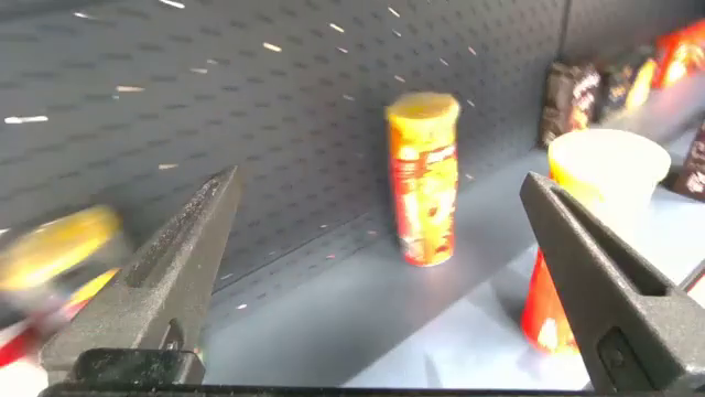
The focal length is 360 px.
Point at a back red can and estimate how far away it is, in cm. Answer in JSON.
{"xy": [424, 181], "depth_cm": 39.5}
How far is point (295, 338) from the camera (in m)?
0.404
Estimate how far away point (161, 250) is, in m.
0.088
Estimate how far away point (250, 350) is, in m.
0.397
